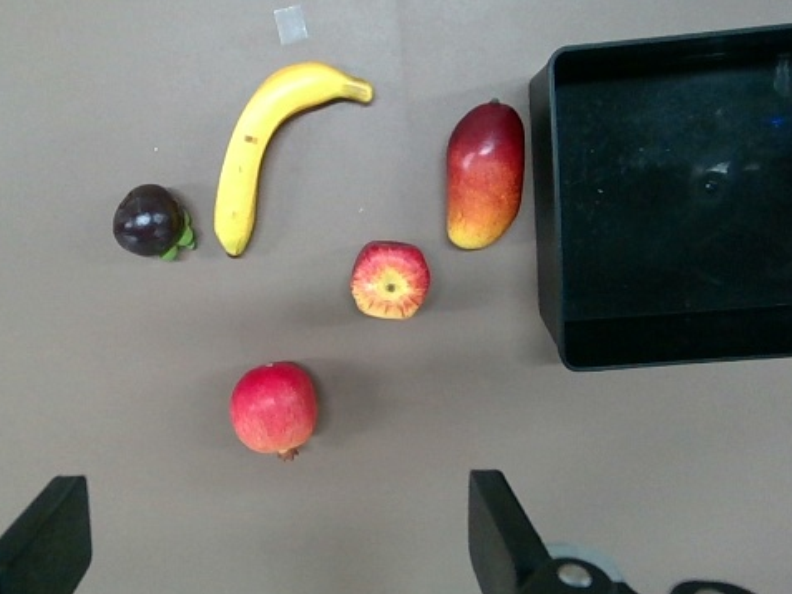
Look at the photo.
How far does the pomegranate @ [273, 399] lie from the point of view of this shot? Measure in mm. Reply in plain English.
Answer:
Seen from the camera, the pomegranate @ [273, 399] lies at a depth of 542 mm.
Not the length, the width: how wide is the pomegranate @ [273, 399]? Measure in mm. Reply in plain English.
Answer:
In reality, the pomegranate @ [273, 399] is 74 mm wide.
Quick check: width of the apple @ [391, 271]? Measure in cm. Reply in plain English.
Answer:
A grasp on the apple @ [391, 271] requires a jaw opening of about 6.3 cm.
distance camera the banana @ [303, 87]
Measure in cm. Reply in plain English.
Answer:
In this image, the depth of the banana @ [303, 87] is roughly 52.9 cm.
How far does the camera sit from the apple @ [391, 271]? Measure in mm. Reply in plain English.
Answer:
The apple @ [391, 271] has a depth from the camera of 520 mm.
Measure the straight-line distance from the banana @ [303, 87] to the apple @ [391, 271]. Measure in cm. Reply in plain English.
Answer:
Measured in 3D, the distance from the banana @ [303, 87] to the apple @ [391, 271] is 16.7 cm.
